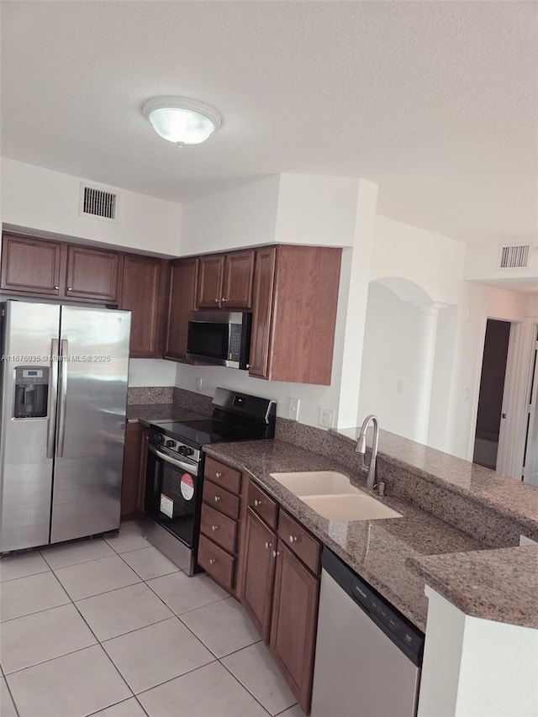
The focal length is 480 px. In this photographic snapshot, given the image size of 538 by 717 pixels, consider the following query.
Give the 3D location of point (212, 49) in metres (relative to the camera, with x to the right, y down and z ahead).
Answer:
(-0.19, -1.05, 1.62)

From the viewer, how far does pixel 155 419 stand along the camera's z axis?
368 centimetres

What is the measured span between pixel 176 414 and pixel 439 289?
253cm

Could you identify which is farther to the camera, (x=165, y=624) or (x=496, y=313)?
(x=496, y=313)

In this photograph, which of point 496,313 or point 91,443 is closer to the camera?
point 91,443

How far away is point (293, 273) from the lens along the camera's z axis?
116 inches

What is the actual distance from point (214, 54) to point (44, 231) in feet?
6.65

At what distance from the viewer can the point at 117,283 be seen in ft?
12.3

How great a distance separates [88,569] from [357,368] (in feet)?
7.09

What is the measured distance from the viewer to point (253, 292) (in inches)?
122

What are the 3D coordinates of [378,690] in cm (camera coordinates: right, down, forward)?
(33, 99, 142)

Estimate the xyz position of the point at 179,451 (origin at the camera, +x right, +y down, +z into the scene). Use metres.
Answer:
(-0.59, 0.62, 3.16)

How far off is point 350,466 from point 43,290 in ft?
8.03

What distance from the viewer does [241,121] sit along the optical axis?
216cm

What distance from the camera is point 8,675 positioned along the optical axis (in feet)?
7.03

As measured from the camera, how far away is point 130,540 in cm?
354

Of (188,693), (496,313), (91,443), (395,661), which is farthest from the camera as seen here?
(496,313)

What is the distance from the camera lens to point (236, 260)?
327 cm

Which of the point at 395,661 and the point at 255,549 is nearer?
the point at 395,661

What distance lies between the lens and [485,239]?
4094 mm

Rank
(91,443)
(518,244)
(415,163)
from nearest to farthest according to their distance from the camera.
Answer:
1. (415,163)
2. (91,443)
3. (518,244)

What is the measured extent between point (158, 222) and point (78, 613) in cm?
269

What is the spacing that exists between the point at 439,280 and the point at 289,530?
2910 millimetres
